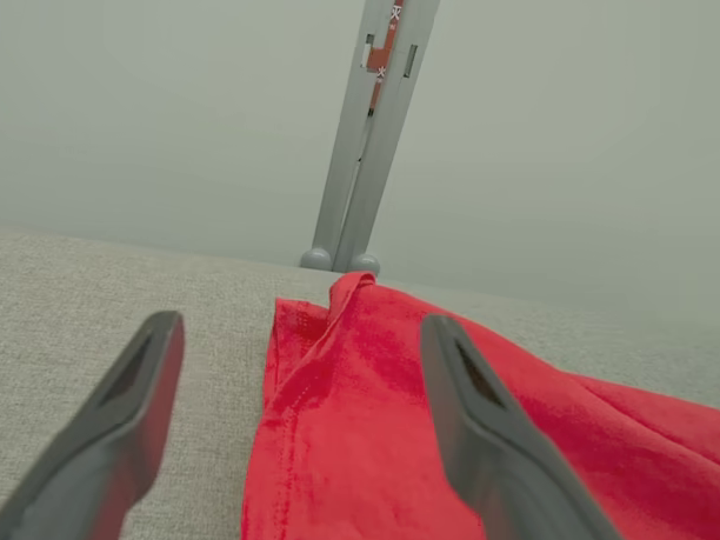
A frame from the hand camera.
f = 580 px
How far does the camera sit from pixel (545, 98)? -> Roughly 71.8 centimeters
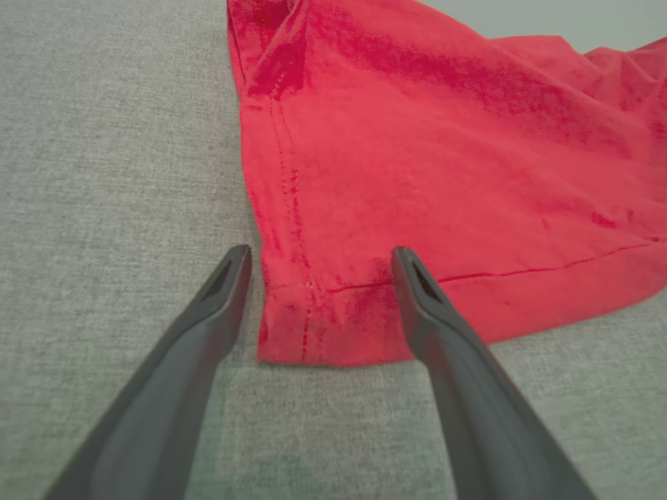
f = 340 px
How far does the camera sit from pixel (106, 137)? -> Roughly 12.3 centimeters
